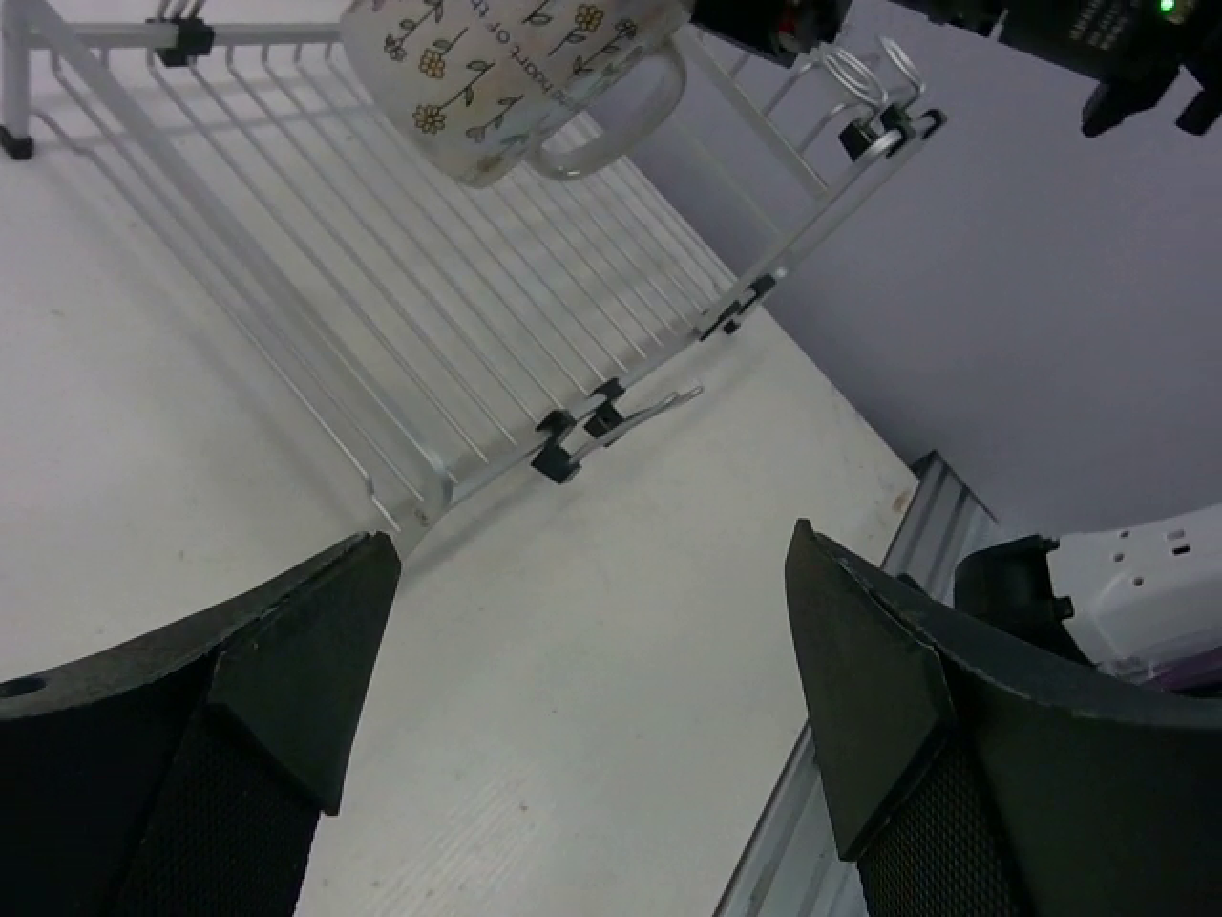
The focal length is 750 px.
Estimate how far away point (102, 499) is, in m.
0.325
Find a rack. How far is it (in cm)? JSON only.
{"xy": [461, 333], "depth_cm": 48.6}
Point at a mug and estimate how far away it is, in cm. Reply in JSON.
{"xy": [478, 77], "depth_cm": 27.5}
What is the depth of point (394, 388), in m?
0.440
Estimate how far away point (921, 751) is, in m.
0.090
